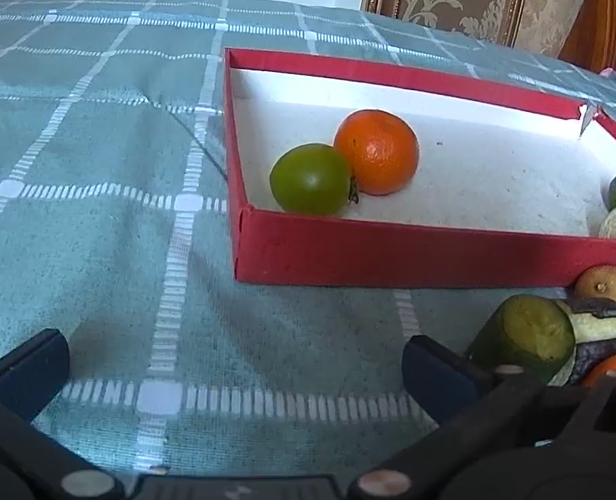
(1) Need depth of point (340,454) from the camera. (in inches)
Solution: Its depth is about 5.5 in.
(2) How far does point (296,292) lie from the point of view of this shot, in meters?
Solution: I'd say 0.191 m.
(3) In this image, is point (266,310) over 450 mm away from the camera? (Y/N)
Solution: N.
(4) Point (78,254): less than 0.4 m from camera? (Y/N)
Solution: Y.
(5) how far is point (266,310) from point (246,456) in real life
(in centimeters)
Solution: Roughly 6.0 cm.
